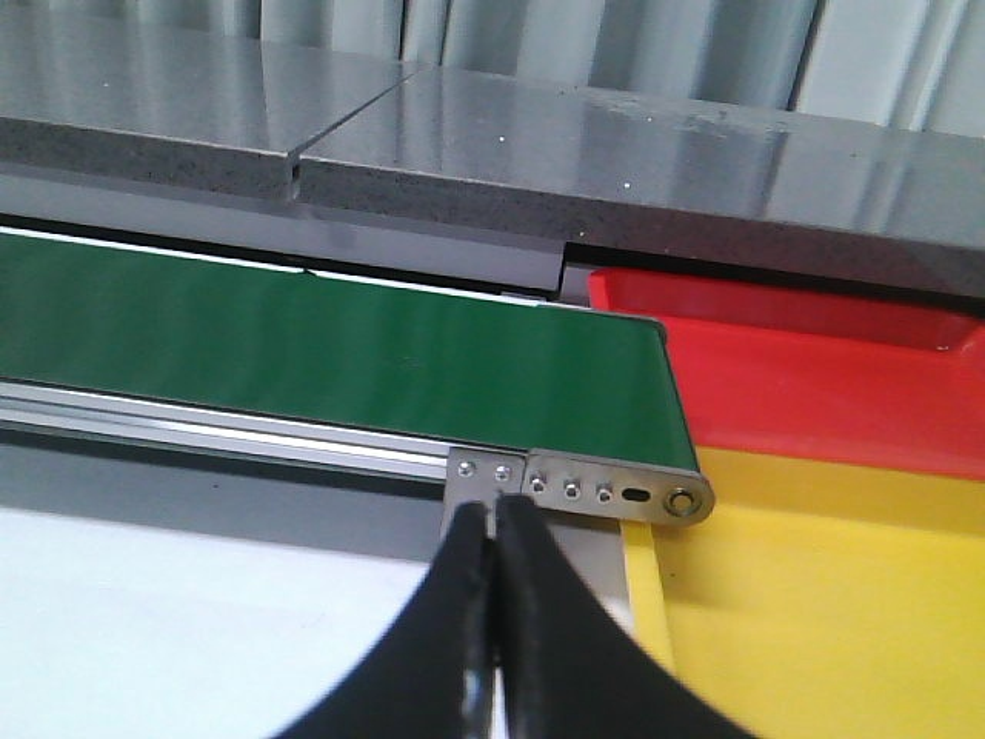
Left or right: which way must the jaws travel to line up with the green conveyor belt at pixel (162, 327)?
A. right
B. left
B.
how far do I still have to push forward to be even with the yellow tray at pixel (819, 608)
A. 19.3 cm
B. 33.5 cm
A.
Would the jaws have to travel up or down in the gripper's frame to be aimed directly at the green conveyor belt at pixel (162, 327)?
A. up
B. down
B.
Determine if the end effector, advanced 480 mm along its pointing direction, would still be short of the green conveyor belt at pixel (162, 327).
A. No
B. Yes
A.
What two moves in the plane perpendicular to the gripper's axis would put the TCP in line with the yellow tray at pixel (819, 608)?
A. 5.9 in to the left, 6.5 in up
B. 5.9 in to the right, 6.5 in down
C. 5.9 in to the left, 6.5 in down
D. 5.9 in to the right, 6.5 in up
B.
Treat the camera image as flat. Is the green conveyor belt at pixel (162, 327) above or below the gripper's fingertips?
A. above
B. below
A.
